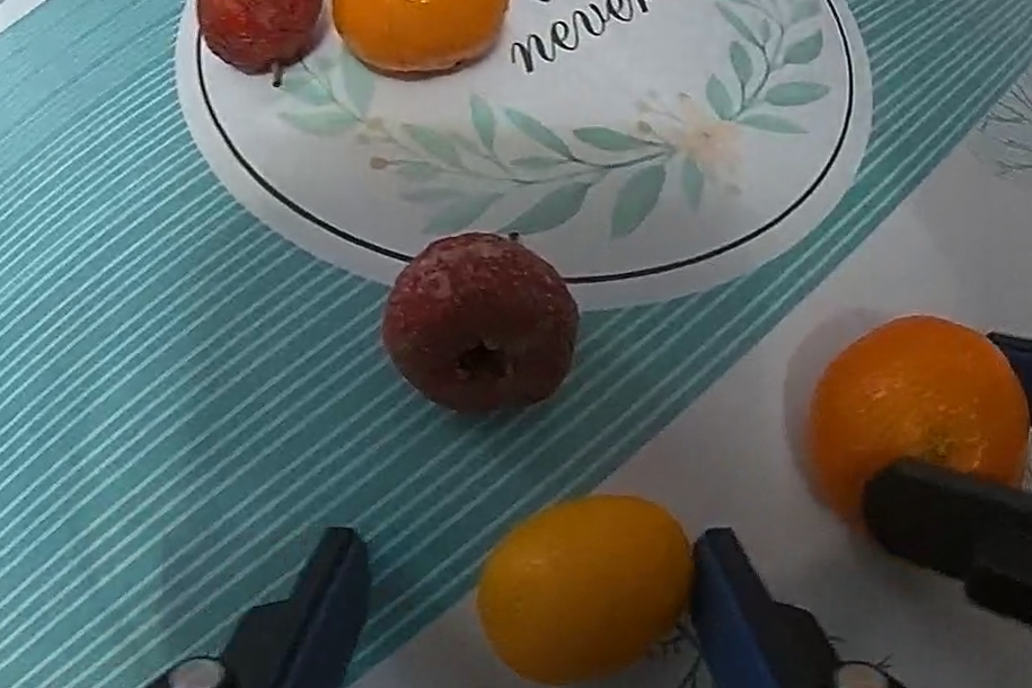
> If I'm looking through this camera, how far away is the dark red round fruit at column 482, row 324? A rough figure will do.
4in
